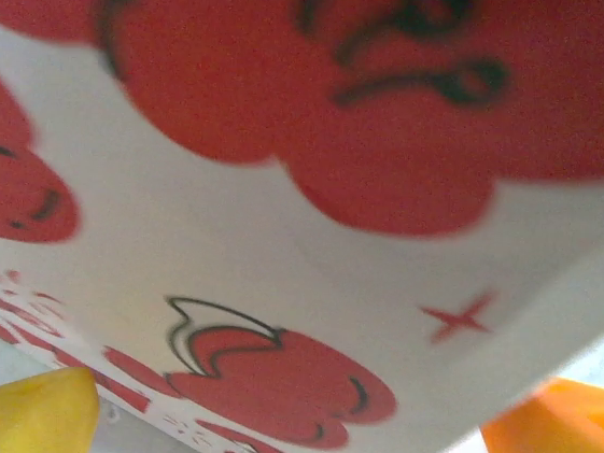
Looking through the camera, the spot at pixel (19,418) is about 6.6 cm away.
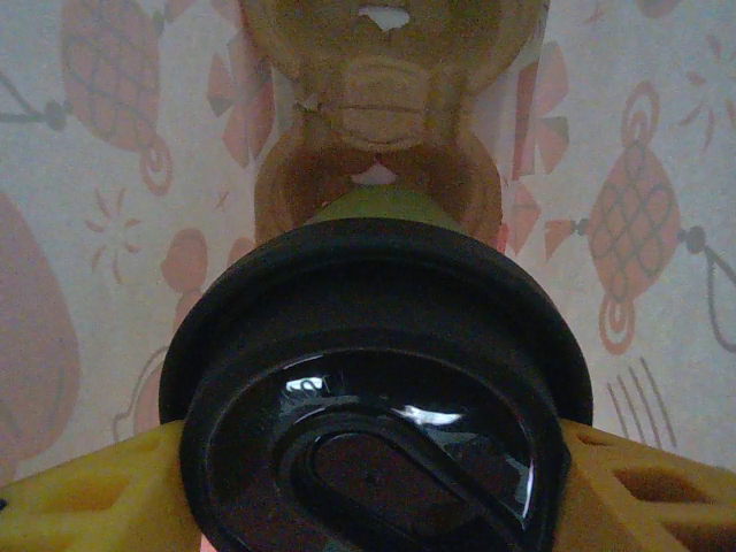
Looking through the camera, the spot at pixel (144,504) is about 6.7 cm away.
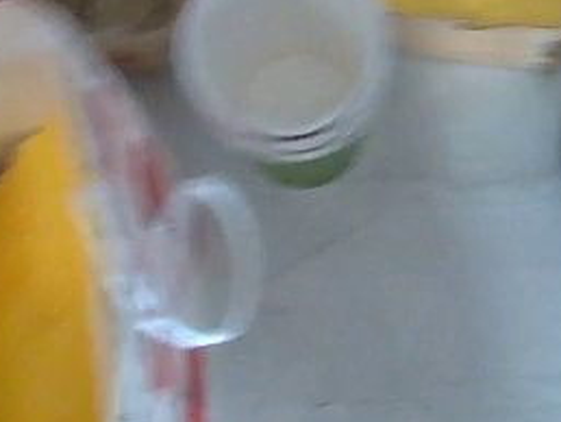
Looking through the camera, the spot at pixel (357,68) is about 35.7 cm away.
